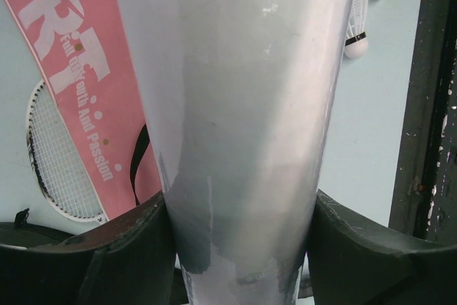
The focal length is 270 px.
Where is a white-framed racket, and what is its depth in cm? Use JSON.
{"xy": [66, 189], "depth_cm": 43.6}
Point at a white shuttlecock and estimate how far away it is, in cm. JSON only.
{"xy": [357, 44], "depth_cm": 29.8}
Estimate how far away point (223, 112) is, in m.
0.071
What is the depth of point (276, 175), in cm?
8.3
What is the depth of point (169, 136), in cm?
8.0
